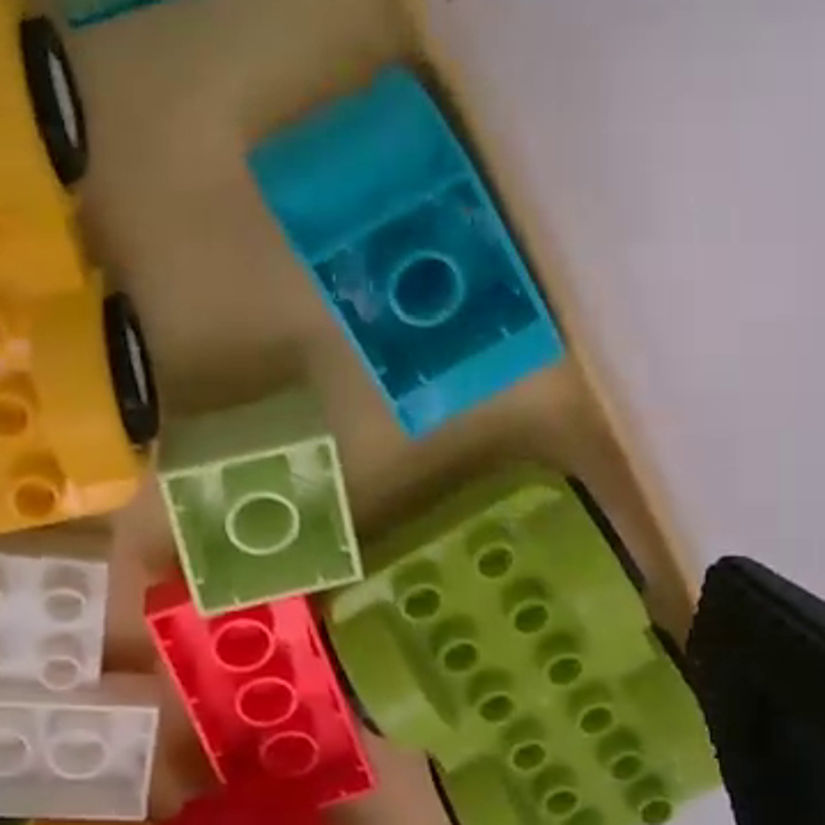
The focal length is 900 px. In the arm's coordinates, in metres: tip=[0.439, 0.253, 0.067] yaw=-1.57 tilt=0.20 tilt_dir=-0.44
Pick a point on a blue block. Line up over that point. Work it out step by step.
Blue block: pixel (412, 253)
Going straight down, the gripper lands at: (246, 351)
Error right in the picture ~ 0.028 m
Error up in the picture ~ 0.023 m
Picture right, in the arm's axes = (cos(yaw), sin(yaw)) = (cos(-1.57), sin(-1.57)) = (0.001, -1.000)
Picture up, in the arm's axes = (-sin(yaw), cos(yaw)) = (1.000, 0.001)
Move = error right * picture right + error up * picture up = 0.028 * (0.001, -1.000) + 0.023 * (1.000, 0.001) = (0.023, -0.028) m
Goal = tip + move = (0.439, 0.253) + (0.023, -0.028) = (0.462, 0.225) m
Length of the move = sqrt(0.023**2 + (-0.028)**2) = 0.036 m
Lined up before moving (within 0.02 m)? 0.036 >= 0.02, so no
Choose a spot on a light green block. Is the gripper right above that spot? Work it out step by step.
Light green block: pixel (263, 518)
Going straight down, the gripper lands at: (246, 351)
Error right in the picture ~ 0.002 m
Error up in the picture ~ -0.028 m
Picture right, in the arm's axes = (cos(yaw), sin(yaw)) = (cos(-1.57), sin(-1.57)) = (0.001, -1.000)
Picture up, in the arm's axes = (-sin(yaw), cos(yaw)) = (1.000, 0.001)
Move = error right * picture right + error up * picture up = 0.002 * (0.001, -1.000) + (-0.028) * (1.000, 0.001) = (-0.028, -0.002) m
Goal = tip + move = (0.439, 0.253) + (-0.028, -0.002) = (0.411, 0.251) m
Length of the move = sqrt((-0.028)**2 + (-0.002)**2) = 0.028 m
Lined up (within 0.02 m)? 0.028 >= 0.02, so no
